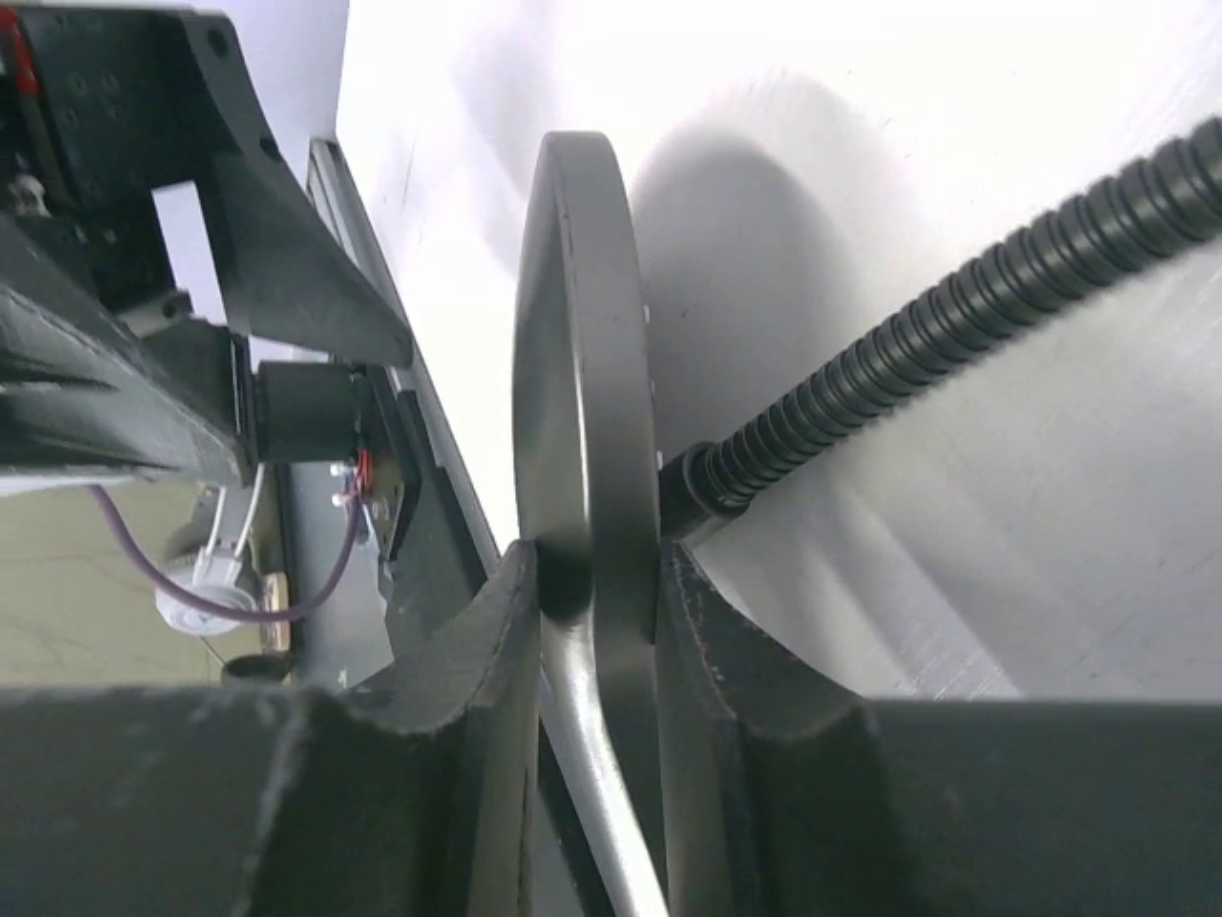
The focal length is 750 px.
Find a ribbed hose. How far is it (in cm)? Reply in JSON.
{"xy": [1152, 211], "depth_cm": 9.5}
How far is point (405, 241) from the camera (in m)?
0.419
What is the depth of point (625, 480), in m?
0.122
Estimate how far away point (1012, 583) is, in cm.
12.0
